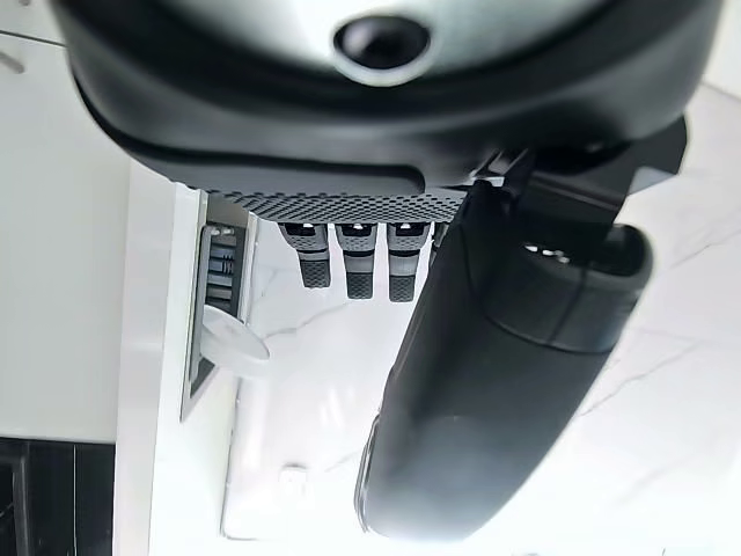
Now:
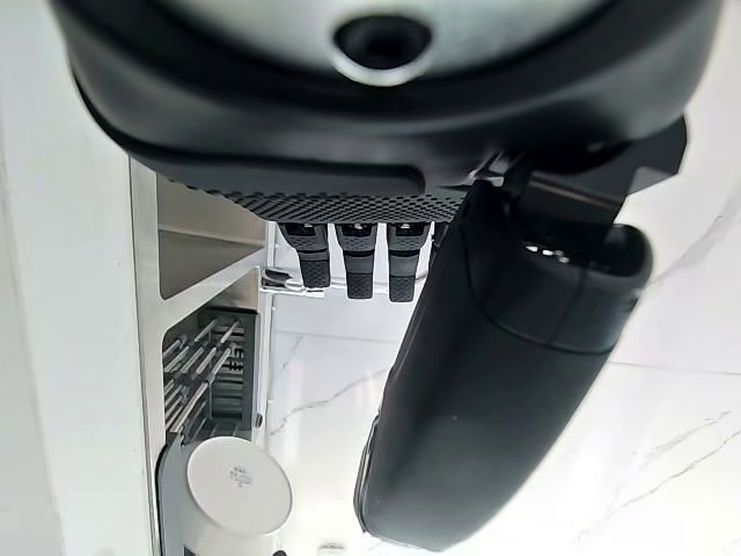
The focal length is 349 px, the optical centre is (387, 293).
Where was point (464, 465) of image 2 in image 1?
on the gripper
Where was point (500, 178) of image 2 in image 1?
on the gripper
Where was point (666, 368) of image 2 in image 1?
hidden
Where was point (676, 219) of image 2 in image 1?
hidden
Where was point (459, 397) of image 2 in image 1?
on the gripper
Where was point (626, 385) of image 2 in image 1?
hidden
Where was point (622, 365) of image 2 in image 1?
hidden
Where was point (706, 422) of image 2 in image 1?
hidden
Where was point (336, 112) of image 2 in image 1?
on the gripper
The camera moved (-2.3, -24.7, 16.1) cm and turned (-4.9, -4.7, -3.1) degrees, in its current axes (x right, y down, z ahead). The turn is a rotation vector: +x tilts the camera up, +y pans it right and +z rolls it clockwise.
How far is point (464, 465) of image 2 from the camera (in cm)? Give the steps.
In image 1: it moves with the camera, so can't triangulate
Depth ≈ 7.3 cm
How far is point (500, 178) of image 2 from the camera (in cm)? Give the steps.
In image 1: it moves with the camera, so can't triangulate
Depth ≈ 6.1 cm
